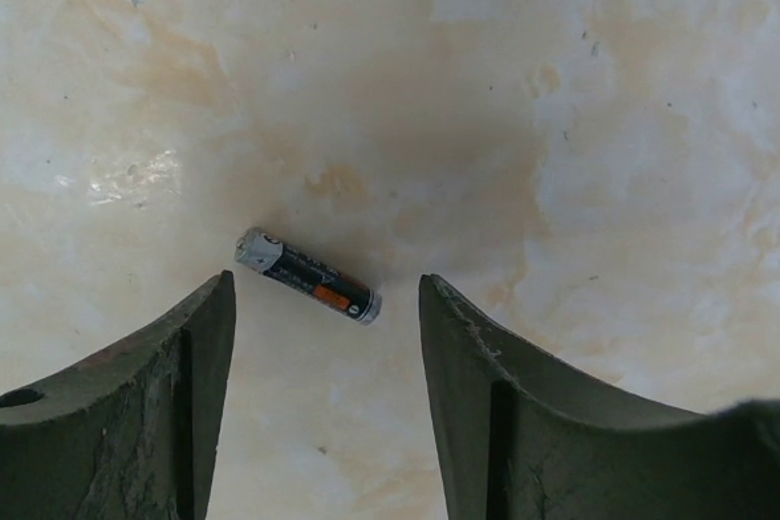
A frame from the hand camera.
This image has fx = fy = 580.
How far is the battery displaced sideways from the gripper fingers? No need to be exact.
1cm to the left
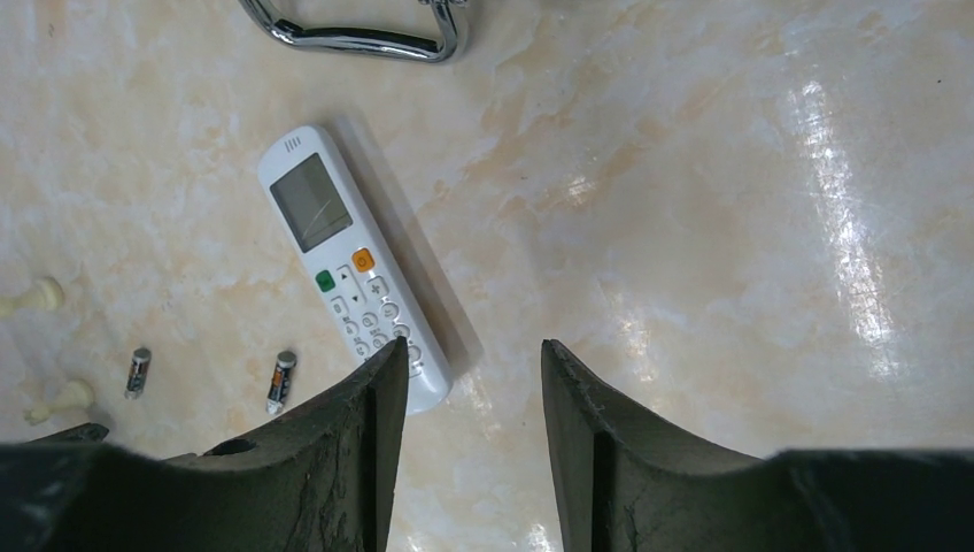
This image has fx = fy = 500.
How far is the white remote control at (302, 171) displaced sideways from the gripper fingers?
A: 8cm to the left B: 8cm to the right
A: 8cm to the left
